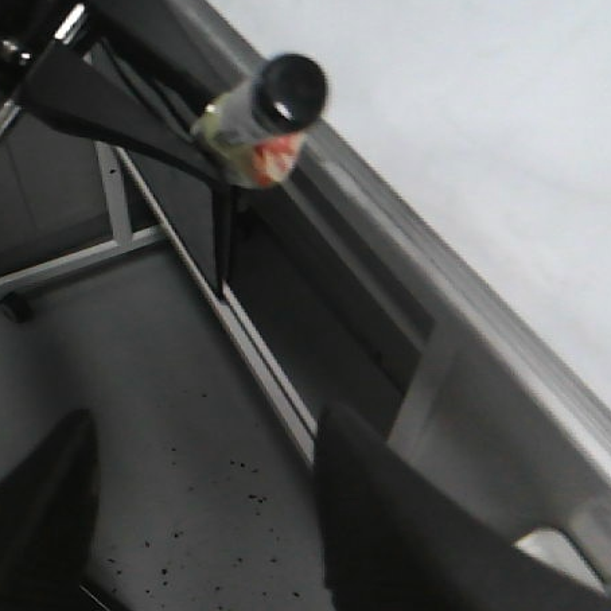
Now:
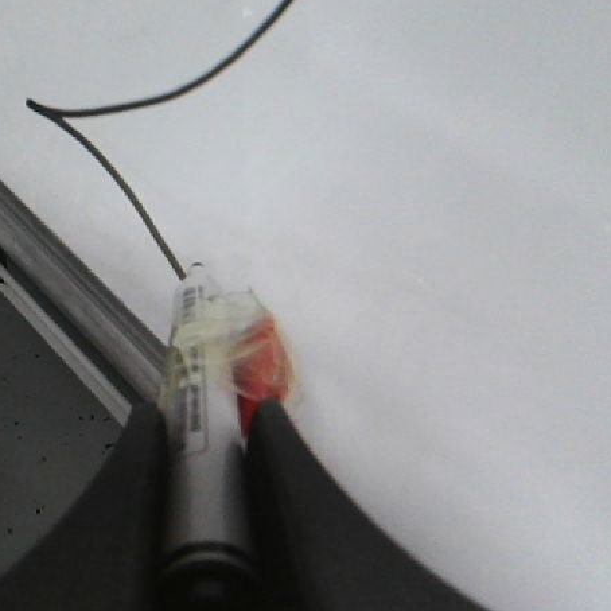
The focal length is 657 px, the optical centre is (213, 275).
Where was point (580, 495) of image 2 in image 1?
out of view
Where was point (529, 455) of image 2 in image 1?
out of view
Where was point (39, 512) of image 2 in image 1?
[176, 536]
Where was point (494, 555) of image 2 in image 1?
out of view
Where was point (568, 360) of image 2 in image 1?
out of view
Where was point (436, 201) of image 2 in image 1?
out of view
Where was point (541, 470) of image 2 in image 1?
out of view
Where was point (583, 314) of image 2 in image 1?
out of view
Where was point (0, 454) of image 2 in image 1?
[153, 472]
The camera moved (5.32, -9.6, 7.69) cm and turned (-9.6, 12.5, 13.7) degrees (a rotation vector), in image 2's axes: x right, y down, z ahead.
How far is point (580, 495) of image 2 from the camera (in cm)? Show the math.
In image 1: out of view, so can't triangulate
Depth by eye ≈ 16.6 cm
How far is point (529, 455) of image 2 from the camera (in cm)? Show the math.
In image 1: out of view, so can't triangulate
Depth by eye ≈ 17.1 cm
